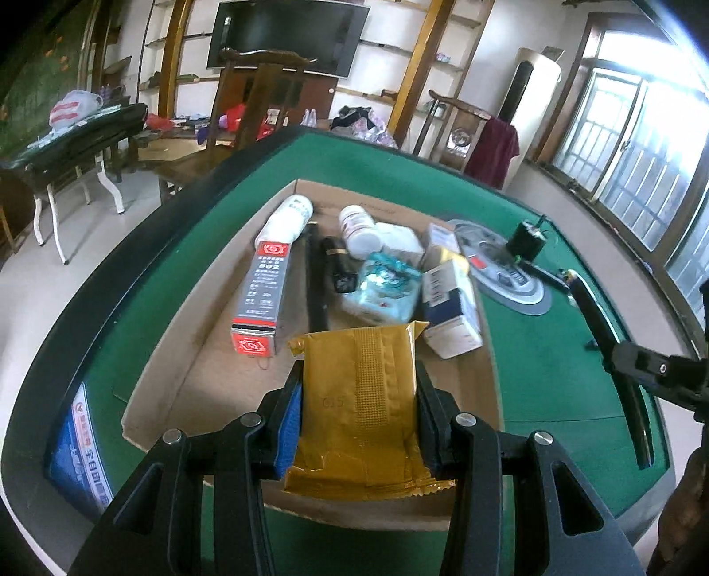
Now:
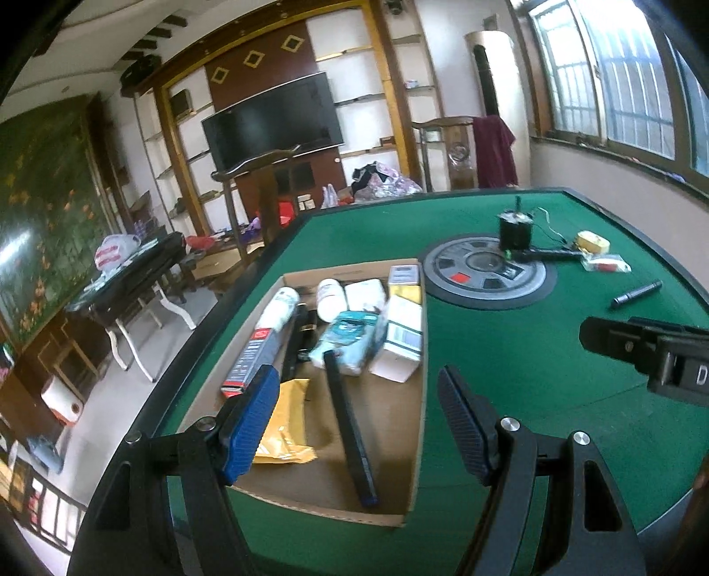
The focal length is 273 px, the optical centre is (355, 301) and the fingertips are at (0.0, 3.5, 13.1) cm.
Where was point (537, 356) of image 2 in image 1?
[541, 365]
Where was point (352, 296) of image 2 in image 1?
[385, 238]
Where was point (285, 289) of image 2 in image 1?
[300, 198]
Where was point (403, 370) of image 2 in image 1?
[457, 347]
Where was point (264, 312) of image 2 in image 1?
[270, 219]
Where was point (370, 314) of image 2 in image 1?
[410, 267]
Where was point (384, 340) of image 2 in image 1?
[457, 310]
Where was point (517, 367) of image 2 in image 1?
[528, 371]
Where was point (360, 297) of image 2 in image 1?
[394, 242]
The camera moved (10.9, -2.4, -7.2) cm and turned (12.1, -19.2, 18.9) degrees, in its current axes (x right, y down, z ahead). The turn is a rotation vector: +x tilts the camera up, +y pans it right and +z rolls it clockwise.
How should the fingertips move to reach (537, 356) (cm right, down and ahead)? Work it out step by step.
Match in image 1: (541, 365)
Lens distortion: too large to triangulate
Estimated depth ≈ 21.8 cm
Right of the camera ≈ 17.8 cm
Down from the camera ≈ 5.3 cm
Offset = (right, down, depth) − fingertips = (17.8, 5.3, 21.8) − (0.0, 3.5, 13.1) = (17.8, 1.8, 8.7) cm
Would closing now pinch that exact spot? no
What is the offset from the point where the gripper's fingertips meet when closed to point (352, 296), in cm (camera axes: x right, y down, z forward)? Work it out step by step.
Match in image 1: (385, 238)
Lens distortion: small
With the camera's turn undone = (385, 238) rotated by (-12.1, 19.2, -18.9) degrees = (466, 271)
Parallax in x = 466 − 352 = 114 px
Pixels from centre = 466 − 355 = 111 px
Depth = (focal length × move right − pixels from centre × move ahead) / parallax = (273 × 10.9 − 111 × (-7.2)) / 114 = (2975.7 − (-799.2)) / 114 = 3774.9 / 114 = 33.1 cm
Right of the camera = (x − centre x) × depth / focal length = (352 − 355) × 33.1 / 273 = -0.4 cm
Down from the camera = (y − centre y) × depth / focal length = (296 − 301) × 33.1 / 273 = -0.6 cm
Offset = (right, down, depth) − fingertips = (-0.4, -0.6, 33.1) − (0.0, 3.5, 13.1) = (-0.4, -4.1, 20.0) cm
Would closing now pinch that exact spot? no
